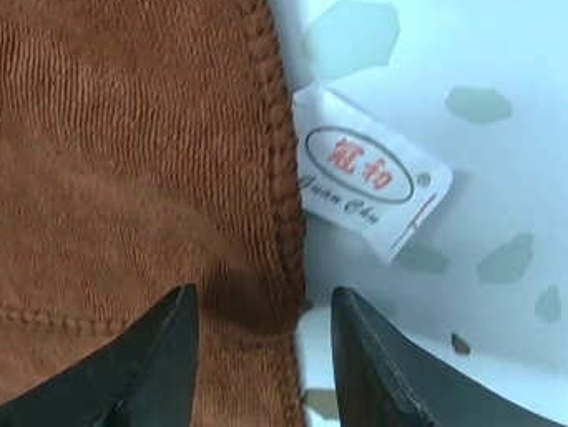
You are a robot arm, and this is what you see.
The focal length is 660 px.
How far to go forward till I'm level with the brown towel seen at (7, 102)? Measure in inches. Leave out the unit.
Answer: 1.4
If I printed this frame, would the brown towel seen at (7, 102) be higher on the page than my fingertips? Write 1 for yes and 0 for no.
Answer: 1
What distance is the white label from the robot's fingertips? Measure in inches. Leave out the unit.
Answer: 1.5
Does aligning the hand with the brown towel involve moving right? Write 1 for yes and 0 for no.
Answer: 0
